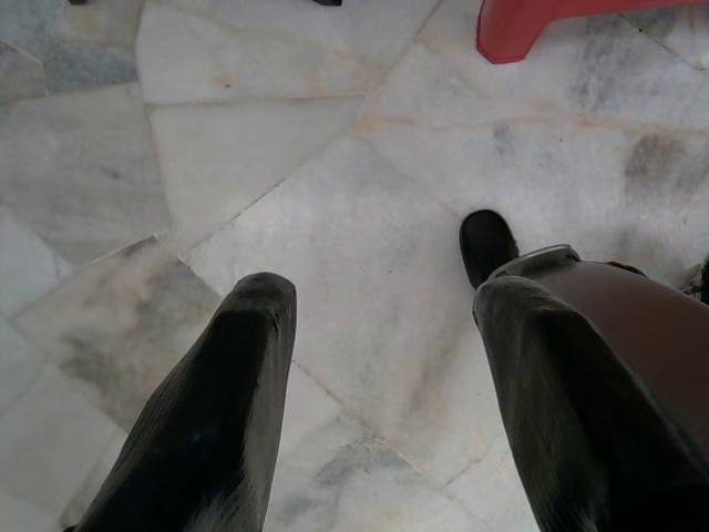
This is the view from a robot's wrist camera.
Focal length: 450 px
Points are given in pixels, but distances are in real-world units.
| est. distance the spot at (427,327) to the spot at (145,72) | 57.5 cm. |
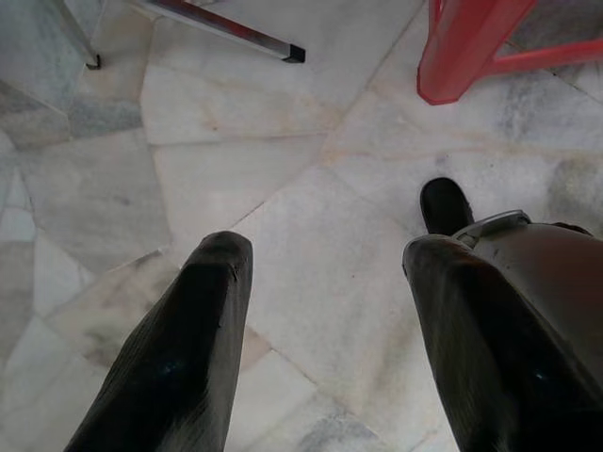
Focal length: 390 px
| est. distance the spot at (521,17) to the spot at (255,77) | 43.0 cm. |
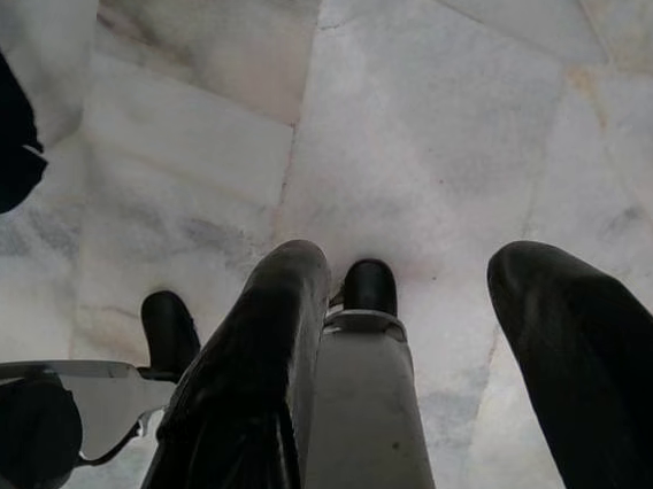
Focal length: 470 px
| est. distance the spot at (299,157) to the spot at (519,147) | 28.3 cm. |
